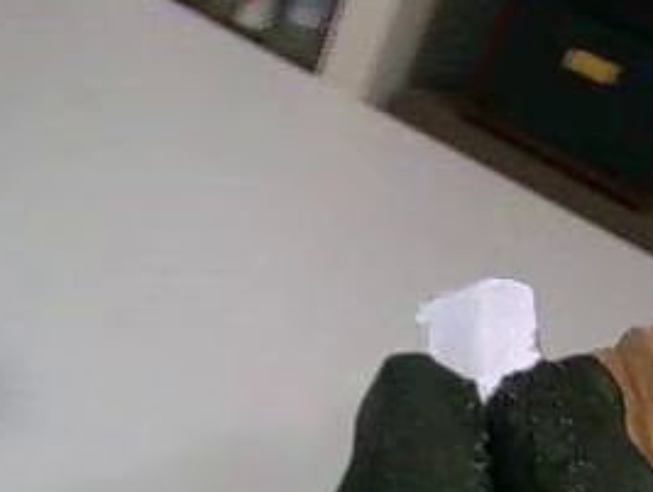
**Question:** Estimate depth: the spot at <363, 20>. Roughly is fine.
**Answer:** 108 centimeters.

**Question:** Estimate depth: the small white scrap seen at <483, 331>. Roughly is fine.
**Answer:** 13 centimeters.

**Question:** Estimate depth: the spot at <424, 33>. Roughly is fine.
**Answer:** 114 centimeters.

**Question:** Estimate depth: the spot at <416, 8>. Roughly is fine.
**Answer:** 109 centimeters.

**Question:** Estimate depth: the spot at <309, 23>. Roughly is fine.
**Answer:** 122 centimeters.

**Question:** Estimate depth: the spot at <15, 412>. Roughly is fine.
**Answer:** 31 centimeters.

